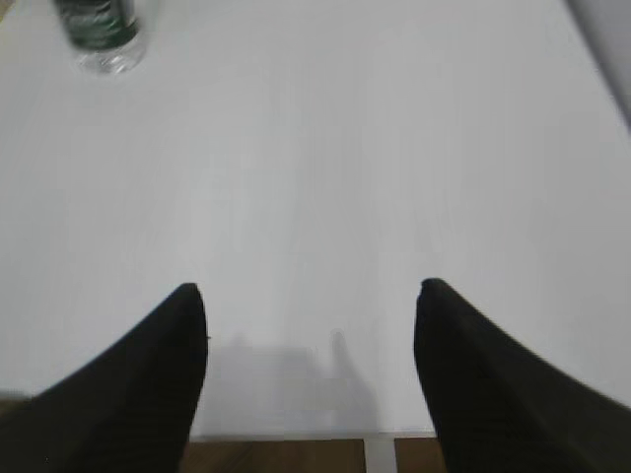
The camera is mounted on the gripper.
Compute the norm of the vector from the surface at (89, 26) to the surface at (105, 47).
0.024 m
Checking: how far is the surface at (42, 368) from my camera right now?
0.293 m
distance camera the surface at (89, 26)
0.396 m
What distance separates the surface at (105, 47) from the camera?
0.418 m
